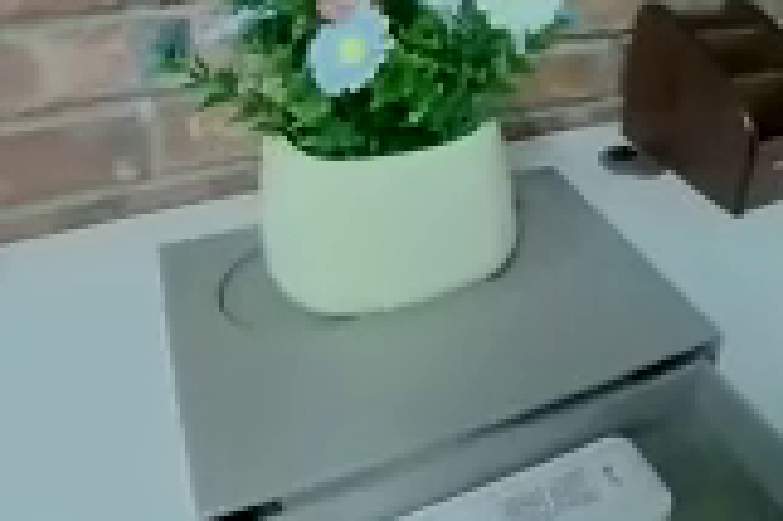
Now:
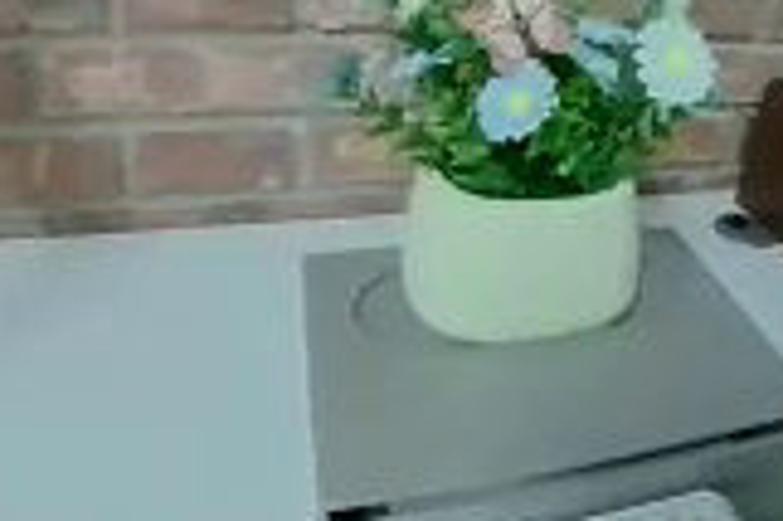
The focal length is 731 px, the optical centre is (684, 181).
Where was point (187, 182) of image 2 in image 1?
[36, 186]
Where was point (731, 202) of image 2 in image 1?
[617, 134]
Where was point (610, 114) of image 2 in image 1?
[459, 53]
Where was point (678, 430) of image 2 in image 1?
[574, 380]
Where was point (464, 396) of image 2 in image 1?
[341, 374]
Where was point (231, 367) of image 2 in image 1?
[102, 377]
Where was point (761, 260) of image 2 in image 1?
[650, 191]
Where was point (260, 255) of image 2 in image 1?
[117, 254]
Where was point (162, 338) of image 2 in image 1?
[29, 356]
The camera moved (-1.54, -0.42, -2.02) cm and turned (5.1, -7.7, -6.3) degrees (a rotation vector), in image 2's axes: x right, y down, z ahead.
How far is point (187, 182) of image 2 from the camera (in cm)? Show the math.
Same point in image 1: (36, 186)
Lens distortion: too large to triangulate
Depth by eye ≈ 45.4 cm
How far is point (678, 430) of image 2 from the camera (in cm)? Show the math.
Same point in image 1: (574, 380)
Lens distortion: too large to triangulate
Depth by eye ≈ 33.3 cm
